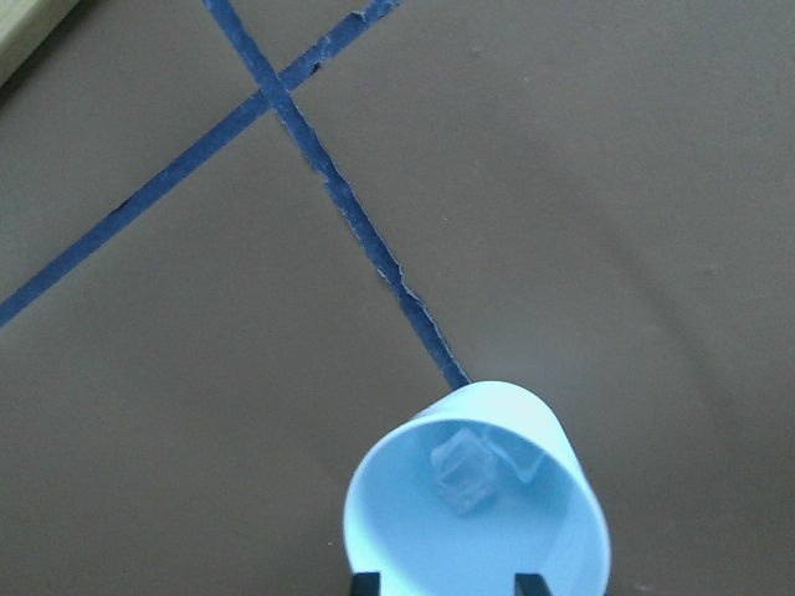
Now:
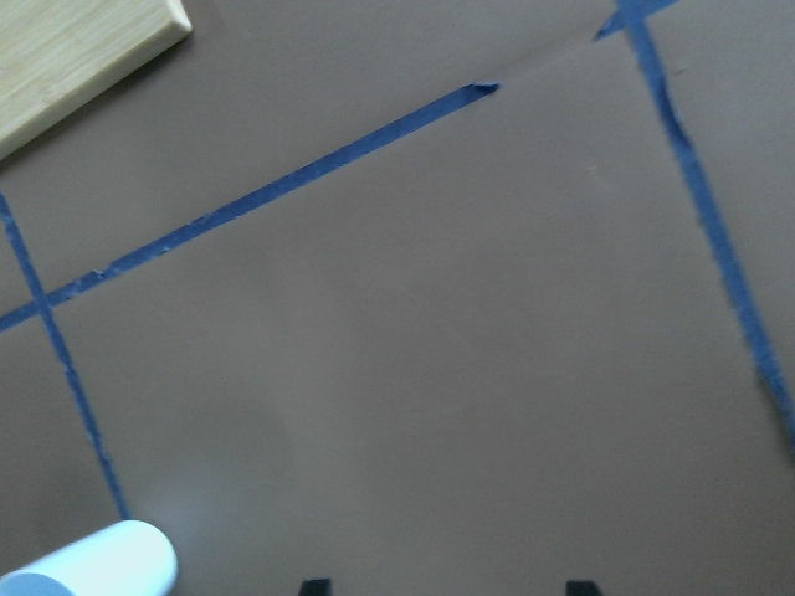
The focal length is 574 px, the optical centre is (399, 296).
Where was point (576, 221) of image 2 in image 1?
out of view
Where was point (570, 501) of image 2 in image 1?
out of view
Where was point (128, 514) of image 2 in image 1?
[465, 376]
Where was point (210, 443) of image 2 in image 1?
[587, 230]
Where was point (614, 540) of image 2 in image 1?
out of view
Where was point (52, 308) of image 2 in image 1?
[292, 92]
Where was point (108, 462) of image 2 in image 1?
[416, 305]
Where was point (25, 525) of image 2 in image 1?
[293, 437]
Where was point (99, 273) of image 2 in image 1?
[362, 15]
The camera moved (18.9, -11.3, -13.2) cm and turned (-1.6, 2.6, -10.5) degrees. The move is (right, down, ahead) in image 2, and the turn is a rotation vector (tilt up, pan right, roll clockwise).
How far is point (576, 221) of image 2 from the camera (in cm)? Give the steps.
Match in image 1: out of view, so can't triangulate
Depth by eye ≈ 31.0 cm
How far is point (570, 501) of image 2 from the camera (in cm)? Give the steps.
Match in image 1: out of view, so can't triangulate
Depth by eye ≈ 32.3 cm
